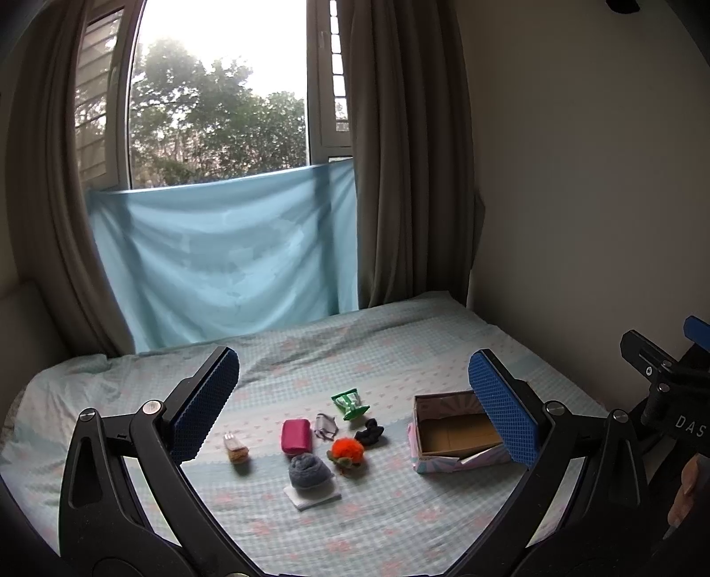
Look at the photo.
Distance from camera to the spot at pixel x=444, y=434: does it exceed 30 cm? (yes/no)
yes

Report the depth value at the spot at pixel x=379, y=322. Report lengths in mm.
1023

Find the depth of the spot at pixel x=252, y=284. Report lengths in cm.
118.5

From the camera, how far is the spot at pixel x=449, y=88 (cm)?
97.9

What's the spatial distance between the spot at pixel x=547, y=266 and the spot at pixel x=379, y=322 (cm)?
68.0

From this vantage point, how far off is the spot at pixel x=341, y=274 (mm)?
1312

